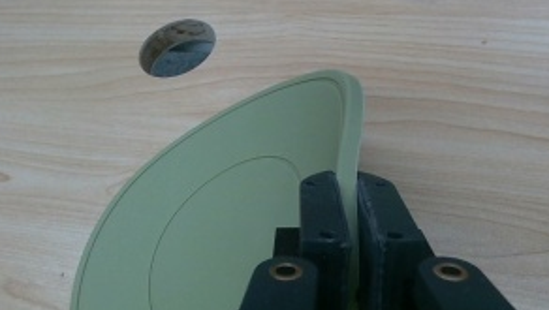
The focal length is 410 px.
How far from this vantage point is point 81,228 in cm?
20.5

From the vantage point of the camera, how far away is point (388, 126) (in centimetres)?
19.7

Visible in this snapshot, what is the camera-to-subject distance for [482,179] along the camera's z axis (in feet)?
0.561

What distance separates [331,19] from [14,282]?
0.708 ft

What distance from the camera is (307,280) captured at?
0.067 m

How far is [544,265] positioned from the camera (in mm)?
147

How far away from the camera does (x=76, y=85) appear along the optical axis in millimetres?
265

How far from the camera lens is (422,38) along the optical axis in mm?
222

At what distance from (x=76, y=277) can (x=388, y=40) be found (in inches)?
7.76

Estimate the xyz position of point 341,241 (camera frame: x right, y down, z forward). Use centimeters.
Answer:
(1.3, 1.6, 7.5)

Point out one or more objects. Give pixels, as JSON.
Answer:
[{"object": "tilted green plate", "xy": [211, 237]}]

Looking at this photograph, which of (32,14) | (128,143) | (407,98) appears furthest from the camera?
(32,14)

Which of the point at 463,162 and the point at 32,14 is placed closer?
the point at 463,162

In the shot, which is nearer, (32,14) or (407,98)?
(407,98)

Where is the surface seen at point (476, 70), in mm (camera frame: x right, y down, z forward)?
(103, -43, 202)

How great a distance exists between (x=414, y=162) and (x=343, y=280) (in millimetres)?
122

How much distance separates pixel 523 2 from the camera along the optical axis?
0.720ft

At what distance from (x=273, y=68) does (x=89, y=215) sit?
4.86 inches
